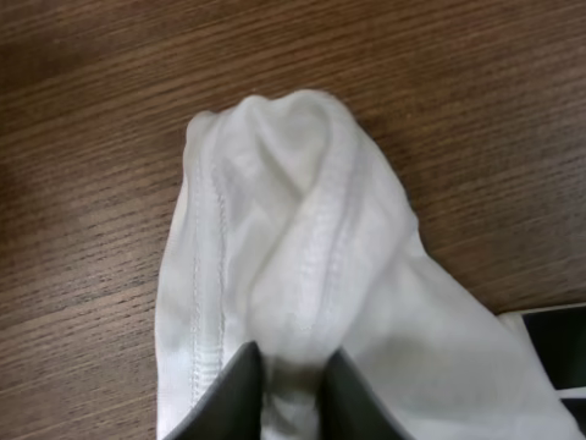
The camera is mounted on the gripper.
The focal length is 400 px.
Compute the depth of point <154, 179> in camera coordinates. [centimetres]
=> It's 12.7 centimetres away.
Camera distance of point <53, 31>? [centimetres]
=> Point <53, 31> sits about 12.9 centimetres away.
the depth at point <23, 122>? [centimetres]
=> The camera is 12.8 centimetres from point <23, 122>.
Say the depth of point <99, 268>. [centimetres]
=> Looks like 12.6 centimetres.
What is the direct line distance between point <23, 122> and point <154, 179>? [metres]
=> Approximately 0.047 metres.
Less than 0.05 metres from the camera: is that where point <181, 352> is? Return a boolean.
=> false
